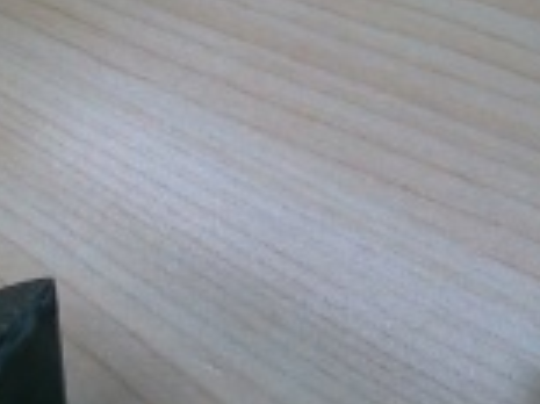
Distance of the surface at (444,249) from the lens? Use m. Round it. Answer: Roughly 0.12 m from the viewpoint.
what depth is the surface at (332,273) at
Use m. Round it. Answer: Close to 0.12 m.
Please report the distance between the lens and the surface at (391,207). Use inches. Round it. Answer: Looks like 5 in.
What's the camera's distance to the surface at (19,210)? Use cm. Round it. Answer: 12 cm, roughly.
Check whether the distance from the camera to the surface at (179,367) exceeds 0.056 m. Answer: yes
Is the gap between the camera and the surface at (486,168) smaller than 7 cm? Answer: no
